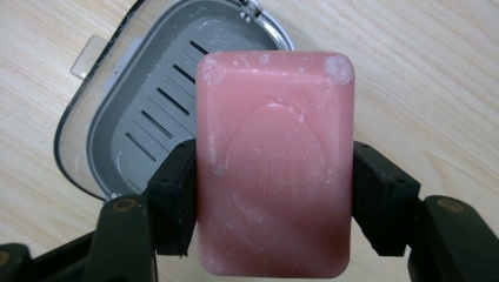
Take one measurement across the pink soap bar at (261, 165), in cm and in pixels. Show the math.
Physical size ≈ 4.9 cm
Edges: (198, 165), (351, 165)
Size in the image = 351 - 198 = 153 px
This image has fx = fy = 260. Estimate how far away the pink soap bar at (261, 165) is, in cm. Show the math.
Depth = focal length * physical size / size in the image = 260 * 4.9 / 153 = 8.3 cm
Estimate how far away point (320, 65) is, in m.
0.08
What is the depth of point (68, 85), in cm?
17.3
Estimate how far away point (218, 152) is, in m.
0.08
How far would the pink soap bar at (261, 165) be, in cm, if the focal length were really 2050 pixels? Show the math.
Depth = focal length * physical size / size in the image = 2050 * 4.9 / 153 = 65.7 cm
